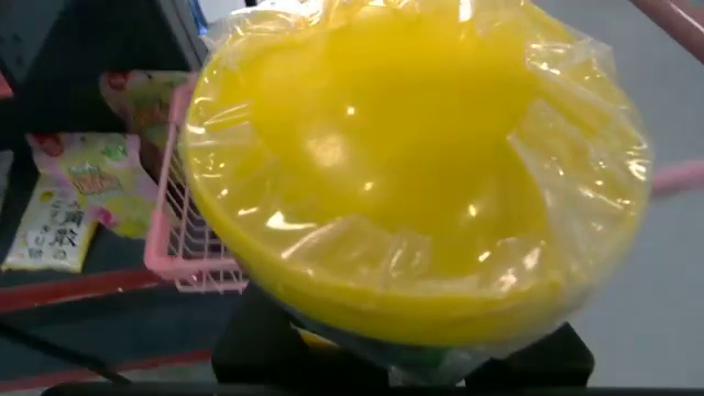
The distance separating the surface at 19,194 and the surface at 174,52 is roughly 44.7 centimetres.
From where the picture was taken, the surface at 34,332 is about 95.3 centimetres away.
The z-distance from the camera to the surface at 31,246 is 62.6 centimetres.
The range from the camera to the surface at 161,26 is 56.1 centimetres.
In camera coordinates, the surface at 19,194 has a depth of 71.8 centimetres.
